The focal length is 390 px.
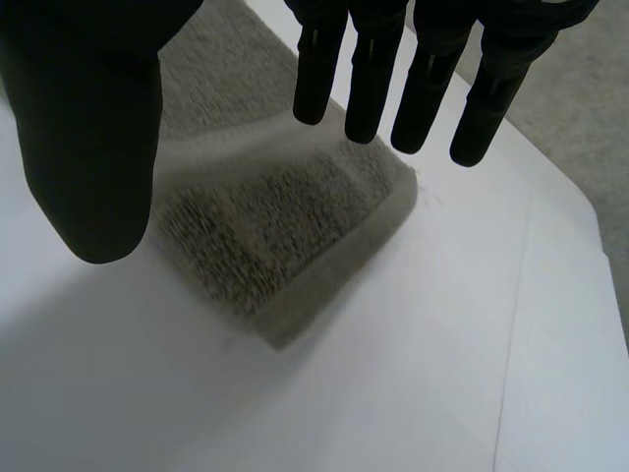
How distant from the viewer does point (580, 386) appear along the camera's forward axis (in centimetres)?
26.4

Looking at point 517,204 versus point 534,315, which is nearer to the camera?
point 534,315

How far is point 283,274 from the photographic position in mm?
180

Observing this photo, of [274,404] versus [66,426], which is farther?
[274,404]

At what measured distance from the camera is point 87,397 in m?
0.12

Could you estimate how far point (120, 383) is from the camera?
127 mm

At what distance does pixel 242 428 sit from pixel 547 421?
0.19 metres

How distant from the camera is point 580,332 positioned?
1.010 feet

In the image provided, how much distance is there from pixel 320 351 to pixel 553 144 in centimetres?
58.4

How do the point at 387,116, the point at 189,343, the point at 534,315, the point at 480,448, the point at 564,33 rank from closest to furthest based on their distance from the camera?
the point at 189,343 < the point at 480,448 < the point at 534,315 < the point at 387,116 < the point at 564,33

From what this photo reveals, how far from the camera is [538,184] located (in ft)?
1.57

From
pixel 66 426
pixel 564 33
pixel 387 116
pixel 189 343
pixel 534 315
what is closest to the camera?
pixel 66 426

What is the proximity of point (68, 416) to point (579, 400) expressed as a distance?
29.1cm

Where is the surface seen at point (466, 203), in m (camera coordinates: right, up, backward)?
(0.134, 0.026, -0.332)

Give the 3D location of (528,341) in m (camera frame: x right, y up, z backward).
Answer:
(0.148, -0.074, -0.262)

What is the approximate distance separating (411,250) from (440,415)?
0.328ft

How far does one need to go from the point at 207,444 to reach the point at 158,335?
0.136ft

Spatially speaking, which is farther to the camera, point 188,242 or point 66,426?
point 188,242

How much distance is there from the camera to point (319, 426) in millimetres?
153

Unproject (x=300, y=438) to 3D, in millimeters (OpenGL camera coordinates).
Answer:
(-4, -78, -147)

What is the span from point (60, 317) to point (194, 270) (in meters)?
0.05

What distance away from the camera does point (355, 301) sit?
200mm

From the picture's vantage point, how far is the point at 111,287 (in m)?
0.14
